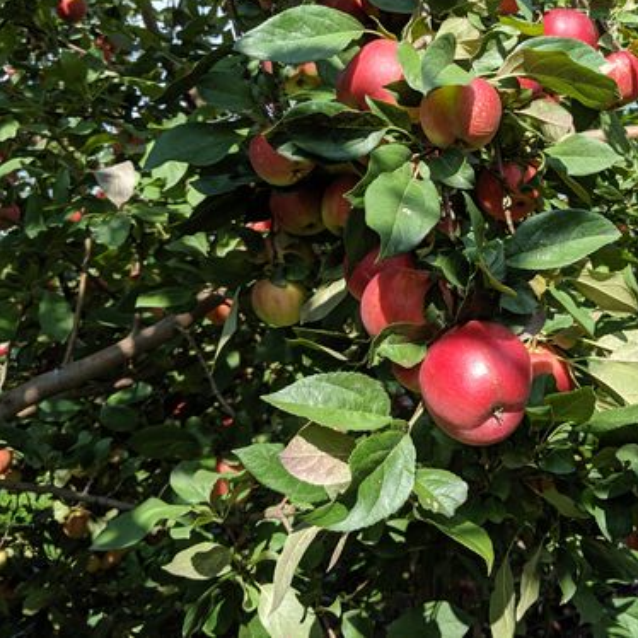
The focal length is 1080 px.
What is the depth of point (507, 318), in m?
0.691
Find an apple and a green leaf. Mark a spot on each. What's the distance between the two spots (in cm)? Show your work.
Apple: pixel (476, 382), depth: about 63.7 cm
Green leaf: pixel (336, 401), depth: about 64.7 cm
Offset across the image: about 8.4 cm
Depth offset = 64.7 - 63.7 = 1.0 cm
Straight-line distance = sqrt(offset across the image^2 + depth offset^2) = sqrt(8.4^2 + 1.0^2) = 8.5 cm
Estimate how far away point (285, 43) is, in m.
0.667
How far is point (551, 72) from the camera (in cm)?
67.3
